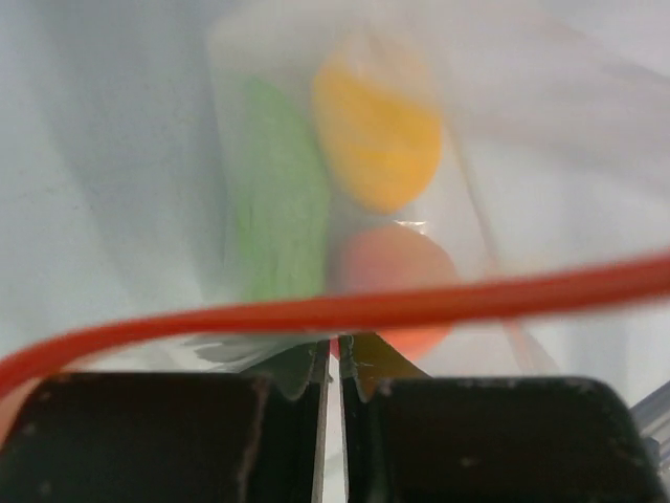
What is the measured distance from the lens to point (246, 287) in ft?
0.76

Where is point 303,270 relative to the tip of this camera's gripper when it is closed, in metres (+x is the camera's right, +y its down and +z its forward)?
(-0.019, -0.007, 0.095)

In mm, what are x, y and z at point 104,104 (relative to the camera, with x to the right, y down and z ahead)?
(-105, -67, 181)

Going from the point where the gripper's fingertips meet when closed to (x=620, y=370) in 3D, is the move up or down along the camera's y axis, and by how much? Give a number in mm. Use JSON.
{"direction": "down", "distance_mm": 106}

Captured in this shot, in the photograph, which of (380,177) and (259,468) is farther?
(380,177)

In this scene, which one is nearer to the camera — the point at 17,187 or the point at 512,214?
the point at 17,187

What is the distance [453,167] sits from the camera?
276mm

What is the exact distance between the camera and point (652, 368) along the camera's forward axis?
1.452ft

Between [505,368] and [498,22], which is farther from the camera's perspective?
[505,368]

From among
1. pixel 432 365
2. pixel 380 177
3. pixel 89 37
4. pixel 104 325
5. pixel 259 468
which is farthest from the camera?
pixel 432 365

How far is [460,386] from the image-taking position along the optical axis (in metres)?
0.03

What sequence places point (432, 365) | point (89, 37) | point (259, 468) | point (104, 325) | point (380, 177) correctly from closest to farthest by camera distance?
point (259, 468), point (89, 37), point (104, 325), point (380, 177), point (432, 365)

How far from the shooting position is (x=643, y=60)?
1.070 feet

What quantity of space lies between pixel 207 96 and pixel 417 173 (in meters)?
0.14

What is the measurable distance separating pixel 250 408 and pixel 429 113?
254 millimetres

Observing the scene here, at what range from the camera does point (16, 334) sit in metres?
0.19

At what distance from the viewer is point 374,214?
0.26 m

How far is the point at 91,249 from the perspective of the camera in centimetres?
19.3

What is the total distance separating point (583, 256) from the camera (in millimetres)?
355

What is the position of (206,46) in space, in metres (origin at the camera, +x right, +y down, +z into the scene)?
(-0.062, -0.098, 0.192)

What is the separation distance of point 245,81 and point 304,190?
0.07 m

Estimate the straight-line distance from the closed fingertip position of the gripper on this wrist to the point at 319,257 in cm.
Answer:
9.9

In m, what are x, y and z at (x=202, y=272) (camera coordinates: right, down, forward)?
(-0.072, 0.011, 0.217)

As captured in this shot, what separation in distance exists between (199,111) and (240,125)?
2.0cm

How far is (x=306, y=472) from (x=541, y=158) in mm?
311

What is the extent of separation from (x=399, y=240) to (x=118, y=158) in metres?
0.17

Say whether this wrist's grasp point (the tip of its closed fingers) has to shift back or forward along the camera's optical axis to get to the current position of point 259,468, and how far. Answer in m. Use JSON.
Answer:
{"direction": "back", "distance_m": 0.112}
